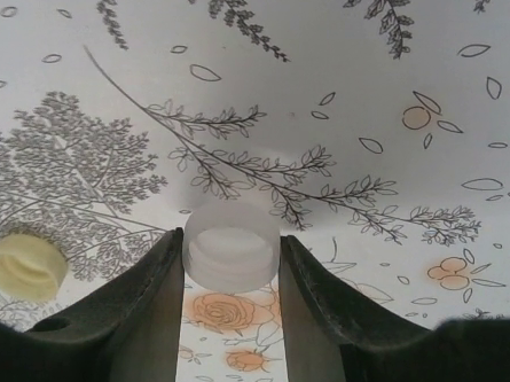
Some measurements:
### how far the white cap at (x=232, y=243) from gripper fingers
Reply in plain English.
The straight-line distance between the gripper tips and the white cap at (x=232, y=243) is 0.014 m.

